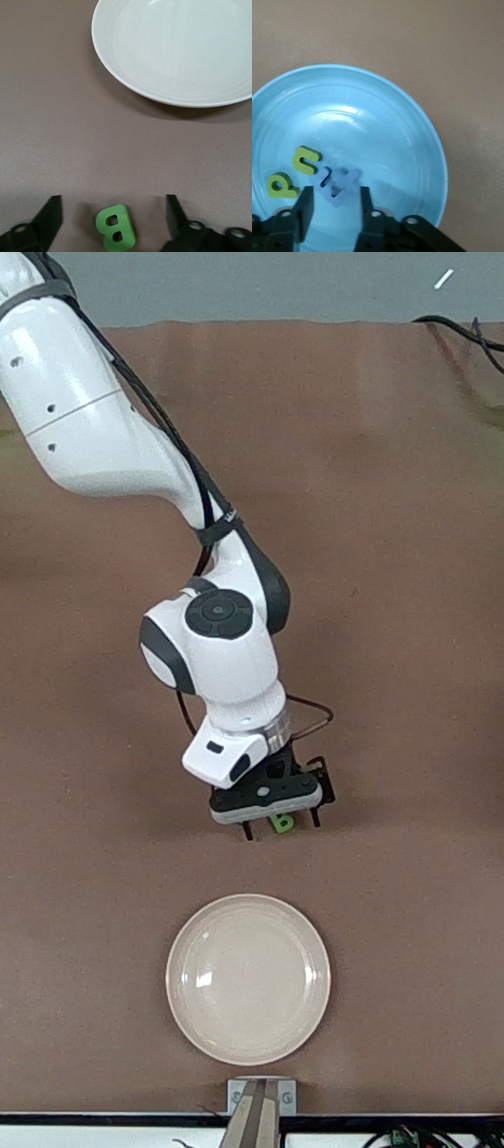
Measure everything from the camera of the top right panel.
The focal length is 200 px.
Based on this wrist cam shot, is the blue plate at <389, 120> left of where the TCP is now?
No

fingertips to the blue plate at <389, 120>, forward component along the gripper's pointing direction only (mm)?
22

